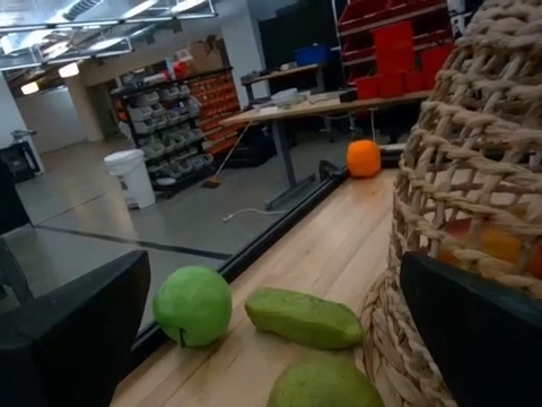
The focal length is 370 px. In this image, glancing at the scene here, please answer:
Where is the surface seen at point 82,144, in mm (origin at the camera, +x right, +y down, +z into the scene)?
(-2873, -906, 5414)

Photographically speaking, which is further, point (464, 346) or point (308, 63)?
point (308, 63)

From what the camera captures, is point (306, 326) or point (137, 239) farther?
point (137, 239)

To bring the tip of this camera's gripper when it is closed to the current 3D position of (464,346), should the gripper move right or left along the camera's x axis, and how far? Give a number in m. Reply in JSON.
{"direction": "right", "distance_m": 0.040}

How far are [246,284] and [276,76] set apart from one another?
4.91m

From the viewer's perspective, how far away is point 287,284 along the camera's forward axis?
1.489 feet

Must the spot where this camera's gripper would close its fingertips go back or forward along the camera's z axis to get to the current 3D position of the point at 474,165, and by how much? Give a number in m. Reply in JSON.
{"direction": "forward", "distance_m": 0.093}

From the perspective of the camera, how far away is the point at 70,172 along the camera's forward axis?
5.16 m

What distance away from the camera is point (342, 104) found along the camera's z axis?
7.880ft

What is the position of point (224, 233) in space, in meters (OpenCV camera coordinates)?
(-0.369, 0.234, 2.844)

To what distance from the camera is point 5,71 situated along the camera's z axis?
4.98 m

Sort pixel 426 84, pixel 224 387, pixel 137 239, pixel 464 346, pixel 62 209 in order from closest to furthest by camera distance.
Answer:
pixel 464 346
pixel 224 387
pixel 426 84
pixel 137 239
pixel 62 209

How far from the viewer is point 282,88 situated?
5171mm

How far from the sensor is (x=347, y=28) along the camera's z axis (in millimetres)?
3779

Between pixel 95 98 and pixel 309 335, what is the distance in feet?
19.77

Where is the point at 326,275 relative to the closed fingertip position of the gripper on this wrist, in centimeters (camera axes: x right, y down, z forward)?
(6.5, 6.8, 34.5)

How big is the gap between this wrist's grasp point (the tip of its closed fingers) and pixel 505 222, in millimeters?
129

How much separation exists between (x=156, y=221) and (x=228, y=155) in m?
1.53

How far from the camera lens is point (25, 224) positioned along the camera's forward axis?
4.01m

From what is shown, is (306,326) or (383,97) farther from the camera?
(383,97)

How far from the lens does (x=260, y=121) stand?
2796mm

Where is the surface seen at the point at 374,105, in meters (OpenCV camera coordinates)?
(0.617, -0.586, 2.234)

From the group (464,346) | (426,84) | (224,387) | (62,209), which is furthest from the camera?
(62,209)

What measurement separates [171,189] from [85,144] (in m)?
2.24

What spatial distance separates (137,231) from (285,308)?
3231 mm

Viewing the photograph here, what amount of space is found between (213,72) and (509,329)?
5027 millimetres

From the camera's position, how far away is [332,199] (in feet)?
2.26
